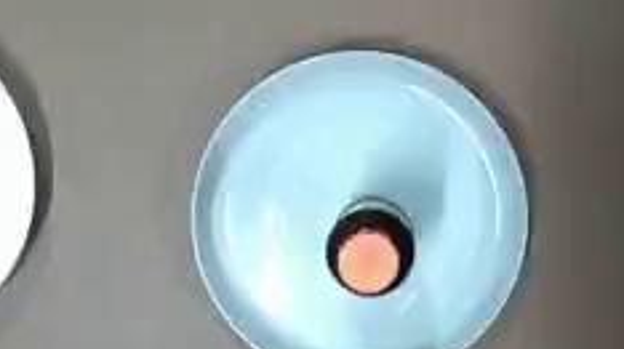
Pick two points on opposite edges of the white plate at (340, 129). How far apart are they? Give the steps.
True size ≈ 18.4 cm
Opposite edges: (193, 218), (526, 218)
Size in pixels = 526 − 193 = 333 px
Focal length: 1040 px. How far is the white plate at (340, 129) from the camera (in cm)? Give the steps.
Depth = focal length × true size / size in pixels = 1040 × 18.4 / 333 = 57.5 cm
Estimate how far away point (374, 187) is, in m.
0.579
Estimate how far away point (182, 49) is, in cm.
57.4
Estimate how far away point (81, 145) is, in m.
0.581
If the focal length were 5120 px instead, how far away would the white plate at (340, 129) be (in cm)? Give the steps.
Depth = focal length × true size / size in pixels = 5120 × 18.4 / 333 = 282.9 cm
